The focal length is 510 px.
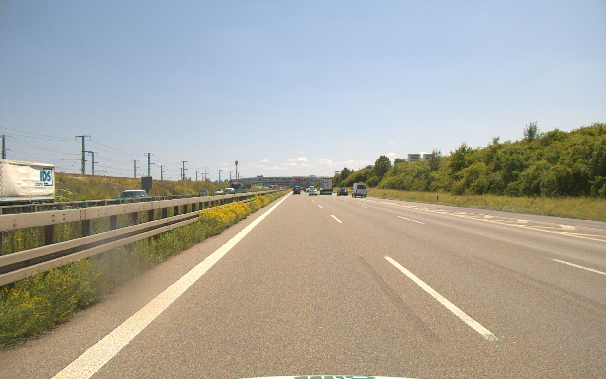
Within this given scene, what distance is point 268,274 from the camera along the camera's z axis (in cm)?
884

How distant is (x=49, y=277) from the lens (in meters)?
6.04

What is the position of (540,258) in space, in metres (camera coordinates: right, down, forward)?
(4.95, 1.46, 10.84)

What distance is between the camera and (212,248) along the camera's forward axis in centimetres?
1251

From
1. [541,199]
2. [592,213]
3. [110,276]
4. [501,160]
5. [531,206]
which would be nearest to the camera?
[110,276]

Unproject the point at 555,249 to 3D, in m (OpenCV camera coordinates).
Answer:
(6.28, 1.52, 12.92)

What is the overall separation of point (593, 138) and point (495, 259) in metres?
35.5

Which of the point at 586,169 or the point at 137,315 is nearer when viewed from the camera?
the point at 137,315

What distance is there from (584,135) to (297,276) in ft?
140

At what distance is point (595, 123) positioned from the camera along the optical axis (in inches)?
1877

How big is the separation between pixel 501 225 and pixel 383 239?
869 centimetres

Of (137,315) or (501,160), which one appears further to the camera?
(501,160)

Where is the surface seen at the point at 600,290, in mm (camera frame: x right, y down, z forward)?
(4426, 1496, 7722)

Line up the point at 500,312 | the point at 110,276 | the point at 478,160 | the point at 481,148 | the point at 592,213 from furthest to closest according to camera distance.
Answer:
the point at 481,148 → the point at 478,160 → the point at 592,213 → the point at 110,276 → the point at 500,312

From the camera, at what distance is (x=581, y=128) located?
165 ft

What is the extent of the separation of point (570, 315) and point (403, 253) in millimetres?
5854

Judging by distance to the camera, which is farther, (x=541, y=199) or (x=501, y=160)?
(x=501, y=160)

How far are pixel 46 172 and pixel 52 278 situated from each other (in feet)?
116

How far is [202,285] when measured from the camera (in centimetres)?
782

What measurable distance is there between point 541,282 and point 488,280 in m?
0.80

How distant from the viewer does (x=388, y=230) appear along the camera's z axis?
18.4m

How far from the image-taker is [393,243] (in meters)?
14.1

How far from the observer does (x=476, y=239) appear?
15.1 m
